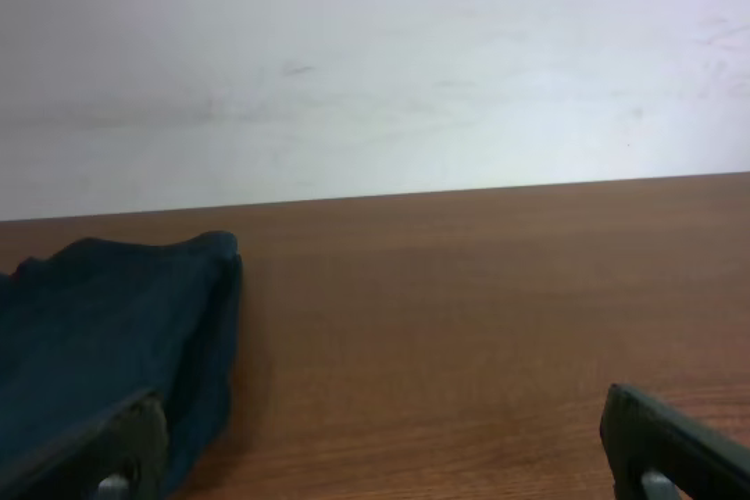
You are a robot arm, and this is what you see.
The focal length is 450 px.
Query: How far apart are the fingertips and the cloth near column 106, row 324? Tell me briefly.
Result: Close to 278 millimeters.
